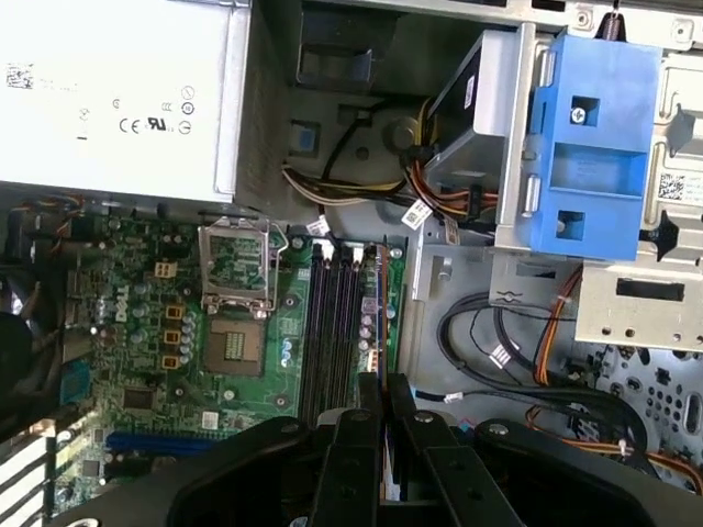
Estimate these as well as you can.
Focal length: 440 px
Say the depth of the spot at pixel (124,96). Answer: Approx. 0.168 m.
Say the depth of the spot at pixel (458,260). Answer: Approx. 0.336 m.
Say the depth of the spot at pixel (397,291). Answer: Approx. 0.322 m.
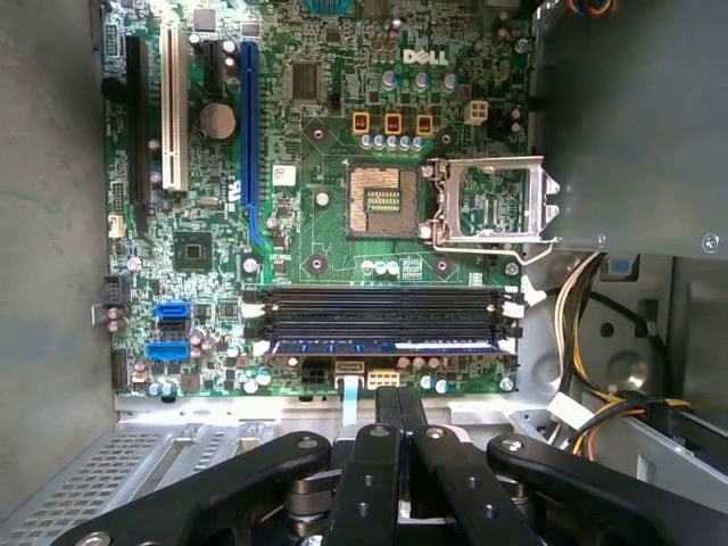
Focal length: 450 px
Say the depth of the spot at pixel (48,259). Answer: Approx. 0.210 m.
Say the depth of the spot at pixel (337,477). Answer: Approx. 0.108 m.
Say the depth of the spot at pixel (157,253). Answer: Approx. 0.261 m.
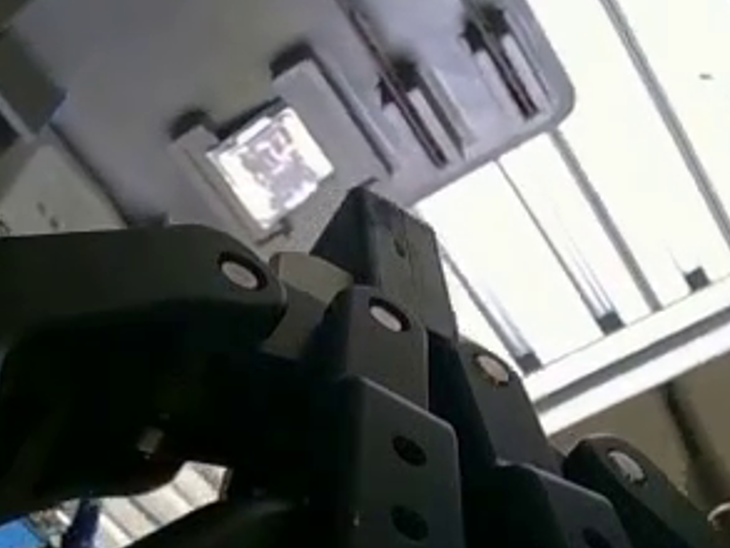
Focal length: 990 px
Say the depth of the spot at pixel (270,280). Answer: Approx. 0.112 m.
Say the depth of the spot at pixel (56,237). Answer: Approx. 0.099 m.
Say the depth of the spot at pixel (409,120). Answer: Approx. 0.363 m.
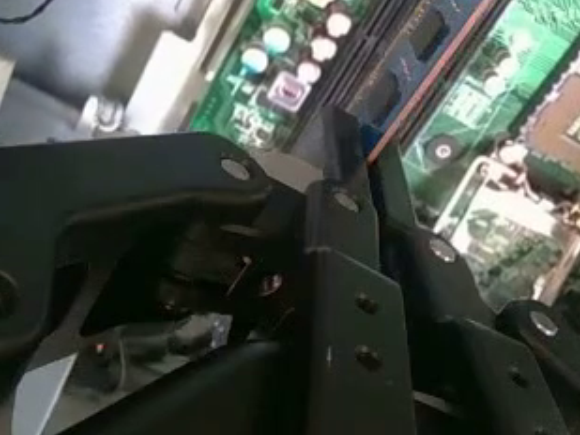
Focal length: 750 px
Say the depth of the spot at pixel (104,362). Answer: Approx. 0.251 m.
Say the depth of the spot at pixel (348,207). Answer: Approx. 0.120 m.
Say the depth of the spot at pixel (34,338). Answer: Approx. 0.069 m.
